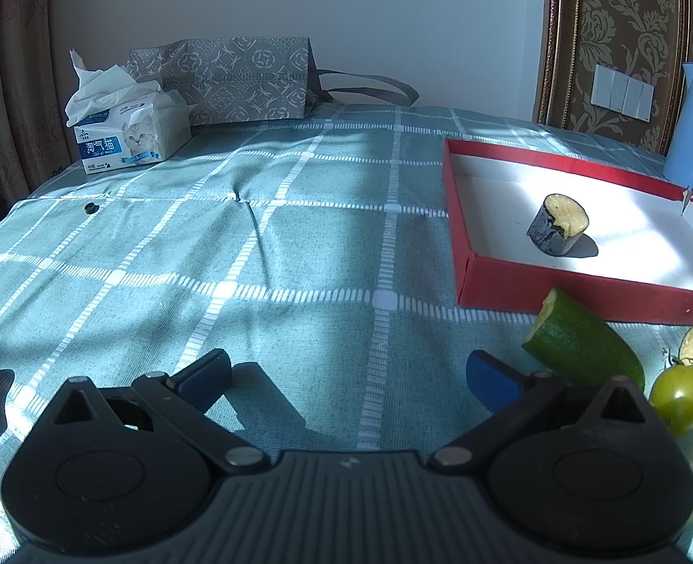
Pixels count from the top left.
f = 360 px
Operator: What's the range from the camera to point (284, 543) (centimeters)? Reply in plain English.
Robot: 4.1 cm from the camera.
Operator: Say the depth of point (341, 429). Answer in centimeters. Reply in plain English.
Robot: Roughly 13.0 cm from the viewpoint.
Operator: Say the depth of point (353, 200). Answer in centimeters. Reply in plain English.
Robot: The camera is 27.4 cm from point (353, 200).
